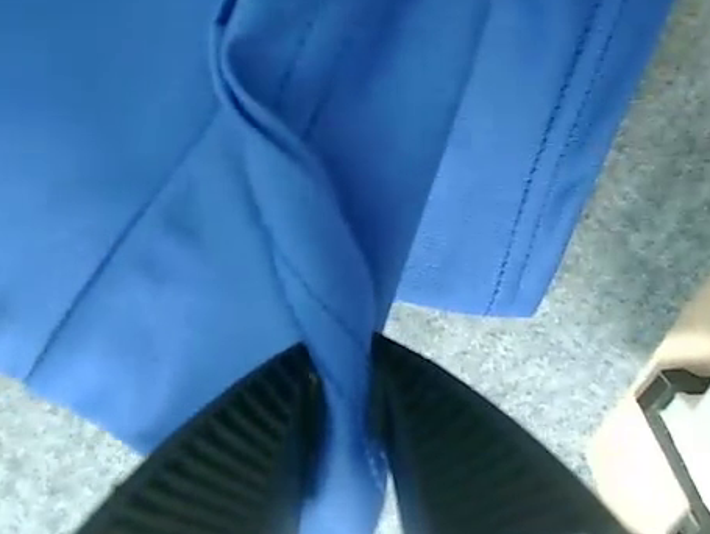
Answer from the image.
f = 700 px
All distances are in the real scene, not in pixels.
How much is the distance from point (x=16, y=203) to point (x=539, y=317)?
0.138 m.

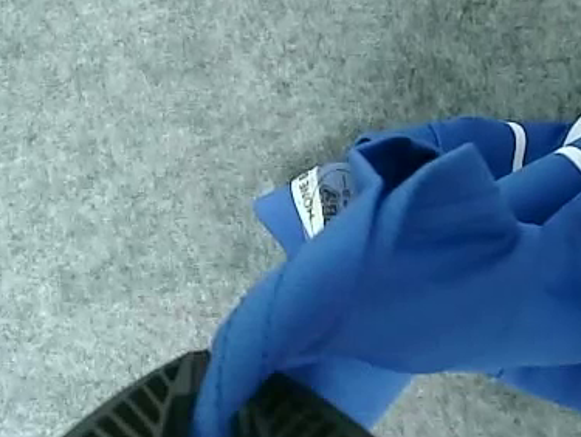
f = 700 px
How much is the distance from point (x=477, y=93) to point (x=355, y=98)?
0.043 m.

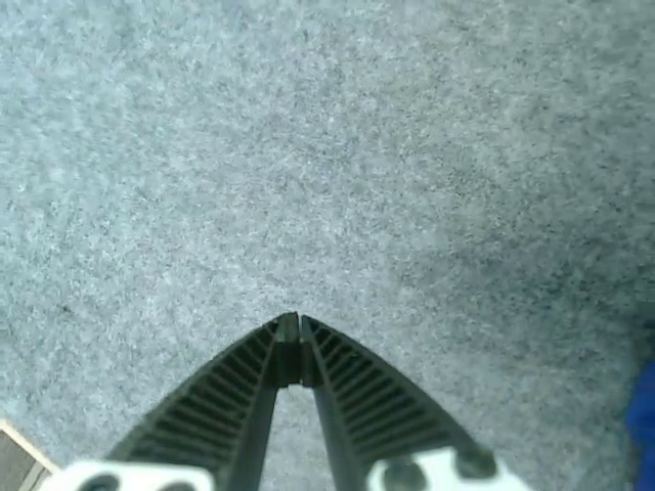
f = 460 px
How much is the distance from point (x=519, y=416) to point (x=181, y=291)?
0.186 m.

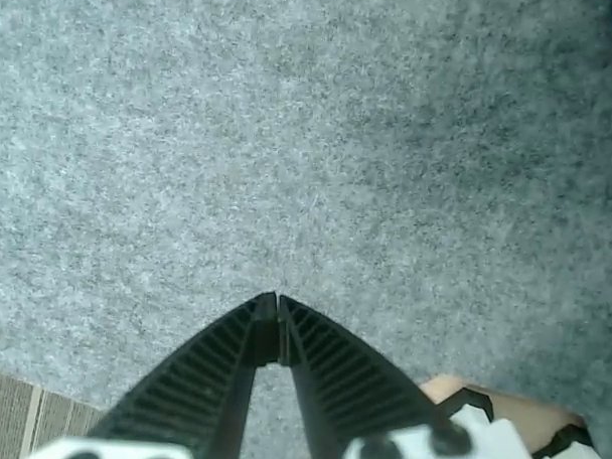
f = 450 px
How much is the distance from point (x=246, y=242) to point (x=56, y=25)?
0.127 m.

